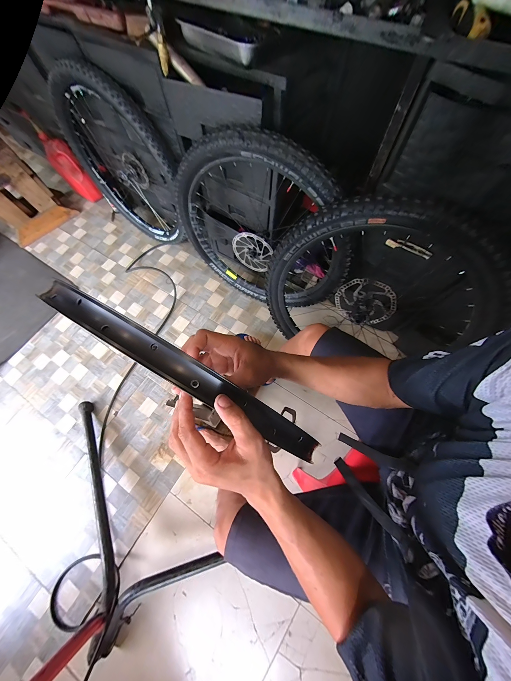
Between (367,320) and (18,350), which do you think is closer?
(367,320)

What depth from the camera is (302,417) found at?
38.27 inches

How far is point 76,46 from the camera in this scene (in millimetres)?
761

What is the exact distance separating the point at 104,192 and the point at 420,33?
1443 mm

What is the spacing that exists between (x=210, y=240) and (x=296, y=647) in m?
1.629

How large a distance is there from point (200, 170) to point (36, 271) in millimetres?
1265

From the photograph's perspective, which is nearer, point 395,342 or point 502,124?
point 502,124

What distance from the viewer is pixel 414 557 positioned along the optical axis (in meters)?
0.335

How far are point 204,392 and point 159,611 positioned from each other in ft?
3.563

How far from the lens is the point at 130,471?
0.971 m

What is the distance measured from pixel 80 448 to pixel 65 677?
715 mm

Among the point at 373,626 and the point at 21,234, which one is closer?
the point at 373,626

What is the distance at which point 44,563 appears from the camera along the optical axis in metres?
0.892

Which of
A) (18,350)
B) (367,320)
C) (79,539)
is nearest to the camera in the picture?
(367,320)

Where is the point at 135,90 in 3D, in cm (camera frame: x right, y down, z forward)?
(-39.2, -81.6, 76.2)

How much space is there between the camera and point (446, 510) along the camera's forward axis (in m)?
0.239

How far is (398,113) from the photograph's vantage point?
0.489 meters

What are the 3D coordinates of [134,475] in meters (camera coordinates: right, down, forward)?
(-0.503, 0.560, 0.968)

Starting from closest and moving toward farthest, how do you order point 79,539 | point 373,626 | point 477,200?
point 373,626, point 477,200, point 79,539

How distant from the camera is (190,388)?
258mm

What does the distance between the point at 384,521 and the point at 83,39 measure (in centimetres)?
148.5

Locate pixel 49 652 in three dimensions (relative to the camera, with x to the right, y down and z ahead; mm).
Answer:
(-705, 1068, 801)

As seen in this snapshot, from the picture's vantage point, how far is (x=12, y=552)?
0.901 m
